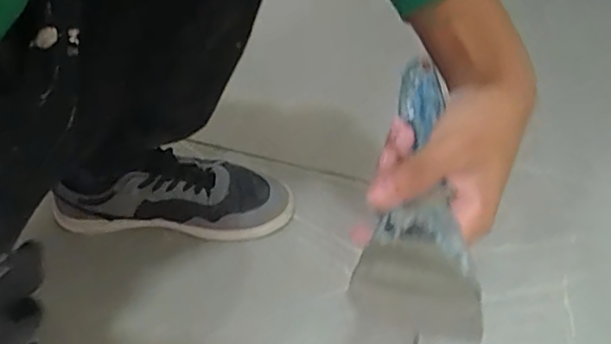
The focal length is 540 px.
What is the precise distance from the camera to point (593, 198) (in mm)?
906

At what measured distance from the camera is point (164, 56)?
483 mm

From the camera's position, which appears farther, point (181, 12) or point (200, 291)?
point (200, 291)

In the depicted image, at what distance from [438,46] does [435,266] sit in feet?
0.546

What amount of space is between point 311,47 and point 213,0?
0.292 meters

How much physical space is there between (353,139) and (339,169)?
4.6 centimetres

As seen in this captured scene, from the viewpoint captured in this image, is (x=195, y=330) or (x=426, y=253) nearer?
(x=426, y=253)

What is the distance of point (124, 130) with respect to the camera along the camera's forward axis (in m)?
0.543

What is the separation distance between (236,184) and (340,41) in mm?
233

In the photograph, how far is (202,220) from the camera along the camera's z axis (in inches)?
25.80

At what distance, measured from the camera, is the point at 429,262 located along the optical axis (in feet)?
0.999

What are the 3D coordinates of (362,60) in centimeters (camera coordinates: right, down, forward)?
(7.4, -14.4, 70.1)

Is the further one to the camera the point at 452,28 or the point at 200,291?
the point at 200,291

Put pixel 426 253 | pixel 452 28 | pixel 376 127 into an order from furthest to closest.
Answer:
1. pixel 376 127
2. pixel 452 28
3. pixel 426 253

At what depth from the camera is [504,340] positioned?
0.572 m

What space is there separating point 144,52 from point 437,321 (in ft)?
1.108

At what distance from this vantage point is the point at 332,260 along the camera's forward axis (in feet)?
2.195

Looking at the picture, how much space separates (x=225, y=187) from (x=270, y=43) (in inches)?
8.69

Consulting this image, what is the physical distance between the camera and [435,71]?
1.263 ft

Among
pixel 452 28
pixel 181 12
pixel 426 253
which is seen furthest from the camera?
pixel 181 12

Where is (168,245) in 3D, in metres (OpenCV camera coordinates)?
(-0.164, 0.088, 0.650)

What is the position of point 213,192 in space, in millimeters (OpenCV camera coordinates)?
(-110, 24, 651)

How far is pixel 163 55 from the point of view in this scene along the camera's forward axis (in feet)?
1.580
